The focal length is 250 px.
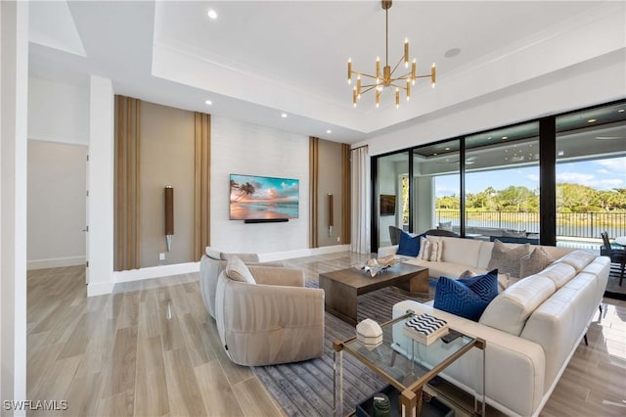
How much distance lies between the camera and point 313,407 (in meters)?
1.56

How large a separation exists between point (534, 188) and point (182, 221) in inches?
243

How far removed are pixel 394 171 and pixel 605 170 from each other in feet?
12.2

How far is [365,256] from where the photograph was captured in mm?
6324

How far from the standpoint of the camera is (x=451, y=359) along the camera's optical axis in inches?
49.3

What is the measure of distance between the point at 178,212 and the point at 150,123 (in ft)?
5.38

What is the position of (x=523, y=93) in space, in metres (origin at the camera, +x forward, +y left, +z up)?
(3.92, -3.36, 1.83)

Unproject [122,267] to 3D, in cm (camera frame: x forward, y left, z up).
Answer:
(409, 316, -98)

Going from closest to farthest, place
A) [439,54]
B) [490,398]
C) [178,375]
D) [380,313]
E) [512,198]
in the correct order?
1. [490,398]
2. [178,375]
3. [380,313]
4. [439,54]
5. [512,198]

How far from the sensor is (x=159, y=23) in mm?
3113

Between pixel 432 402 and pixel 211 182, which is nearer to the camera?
pixel 432 402

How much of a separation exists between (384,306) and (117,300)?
3.52 meters

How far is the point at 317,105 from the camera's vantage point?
16.9 feet

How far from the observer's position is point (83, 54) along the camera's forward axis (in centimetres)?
309

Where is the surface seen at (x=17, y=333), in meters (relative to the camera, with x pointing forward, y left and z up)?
(1.30, 1.56, -0.66)

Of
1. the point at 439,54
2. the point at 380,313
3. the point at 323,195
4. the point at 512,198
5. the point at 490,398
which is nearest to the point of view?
the point at 490,398

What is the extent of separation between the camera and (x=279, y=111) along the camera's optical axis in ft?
15.3

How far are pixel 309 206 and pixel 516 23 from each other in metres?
4.81

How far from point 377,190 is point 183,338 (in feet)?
18.9

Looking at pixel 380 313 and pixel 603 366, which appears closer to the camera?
pixel 603 366

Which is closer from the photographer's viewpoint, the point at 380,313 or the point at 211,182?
the point at 380,313

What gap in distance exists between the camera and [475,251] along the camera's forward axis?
3.70 m

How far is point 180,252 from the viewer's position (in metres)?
4.63
